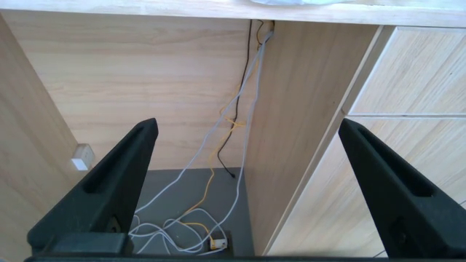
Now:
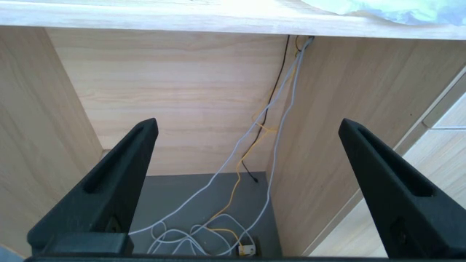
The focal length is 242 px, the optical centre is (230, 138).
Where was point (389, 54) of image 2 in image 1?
[321, 44]
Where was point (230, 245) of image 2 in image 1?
[202, 239]
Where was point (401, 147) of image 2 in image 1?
[328, 135]
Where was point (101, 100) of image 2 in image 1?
[71, 93]
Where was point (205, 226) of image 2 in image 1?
[178, 220]
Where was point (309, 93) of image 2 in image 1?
[270, 87]
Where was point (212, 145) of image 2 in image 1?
[187, 140]
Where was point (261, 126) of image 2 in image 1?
[231, 121]
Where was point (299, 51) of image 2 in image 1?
[260, 44]
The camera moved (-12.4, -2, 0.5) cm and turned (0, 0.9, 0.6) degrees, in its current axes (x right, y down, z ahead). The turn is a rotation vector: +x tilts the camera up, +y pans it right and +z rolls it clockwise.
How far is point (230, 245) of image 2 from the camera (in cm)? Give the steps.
In image 1: (202, 239)
Lens distortion: small
With the camera's turn undone = (202, 239) rotated by (0, -0.9, -0.6) degrees = (199, 240)
Parallax in x = 199 - 230 = -31 px
Pixels from centre = 199 - 230 = -31 px
Depth = (focal length · move right - pixels from centre · move ahead) / parallax = (242 · (-12.4) - (-31) · 0.5) / (-31) = (-3000.8 - (-15.5)) / (-31) = -2985.3 / (-31) = 96.3 cm
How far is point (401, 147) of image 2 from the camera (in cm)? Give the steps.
In image 1: (328, 135)
Lens distortion: small
With the camera's turn undone = (328, 135) rotated by (0, -0.9, -0.6) degrees = (324, 134)
Parallax in x = 324 - 401 = -77 px
Pixels from centre = 324 - 230 = 94 px
Depth = (focal length · move right - pixels from centre · move ahead) / parallax = (242 · (-12.4) - 94 · 0.5) / (-77) = (-3000.8 - 47) / (-77) = -3047.8 / (-77) = 39.6 cm
